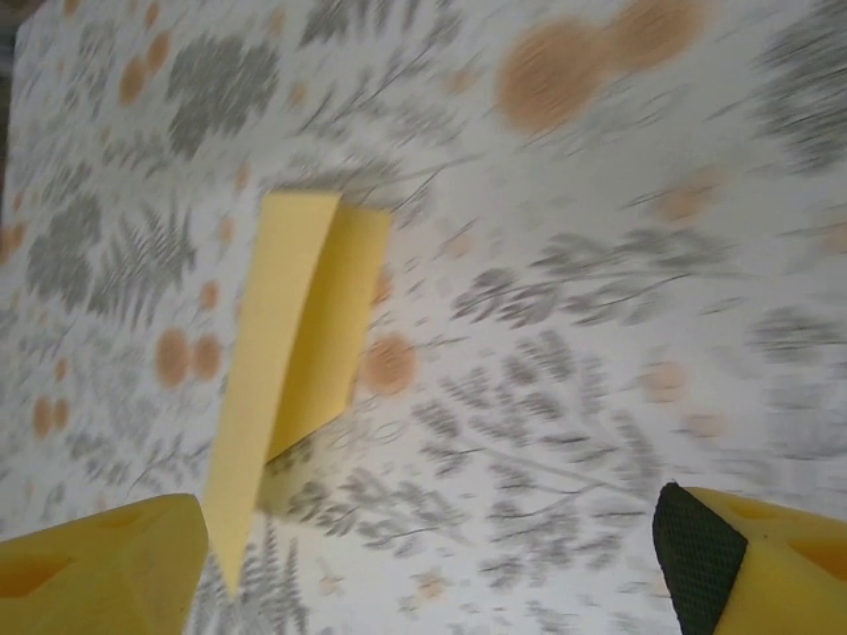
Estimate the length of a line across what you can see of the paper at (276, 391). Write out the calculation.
Physical size ≈ 6.4 cm
Edges: (228, 382), (345, 406)
Size in pixels = √((345 - 228)² + (406 - 382)²) = 119 px
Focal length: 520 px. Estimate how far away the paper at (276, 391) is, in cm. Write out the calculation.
Depth = focal length · physical size / size in pixels = 520 · 6.4 / 119 = 28.0 cm
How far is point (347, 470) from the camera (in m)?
0.25
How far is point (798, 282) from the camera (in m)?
0.16
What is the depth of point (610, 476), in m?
0.18
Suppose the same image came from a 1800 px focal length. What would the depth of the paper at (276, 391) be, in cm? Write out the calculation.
Depth = focal length · physical size / size in pixels = 1800 · 6.4 / 119 = 96.8 cm
